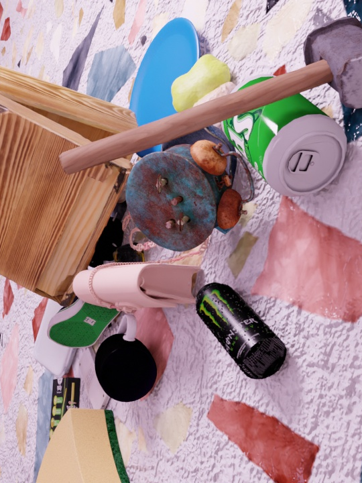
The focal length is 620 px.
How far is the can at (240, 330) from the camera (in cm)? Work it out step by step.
Opposite edges: (200, 288), (276, 371)
Actual span ≈ 12.6 cm
Apparent span = √((276 − 200)² + (371 − 288)²) = 113 px
Depth = focal length × actual span ÷ apparent span = 620 × 12.6 ÷ 113 = 69.1 cm
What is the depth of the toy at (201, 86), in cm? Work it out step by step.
Opposite edges: (170, 91), (229, 68)
Actual span ≈ 8.6 cm
Apparent span = √((229 − 170)² + (91 − 68)²) = 63 px
Depth = focal length × actual span ÷ apparent span = 620 × 8.6 ÷ 63 = 84.6 cm
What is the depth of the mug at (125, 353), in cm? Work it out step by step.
Opposite edges: (125, 313), (125, 402)
Actual span ≈ 13.0 cm
Apparent span = 402 − 313 = 89 px
Depth = focal length × actual span ÷ apparent span = 620 × 13.0 ÷ 89 = 90.6 cm
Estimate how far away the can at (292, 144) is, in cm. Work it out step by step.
Opposite edges: (254, 109), (325, 187)
Actual span ≈ 11.1 cm
Apparent span = √((325 − 254)² + (187 − 109)²) = 105 px
Depth = focal length × actual span ÷ apparent span = 620 × 11.1 ÷ 105 = 65.5 cm
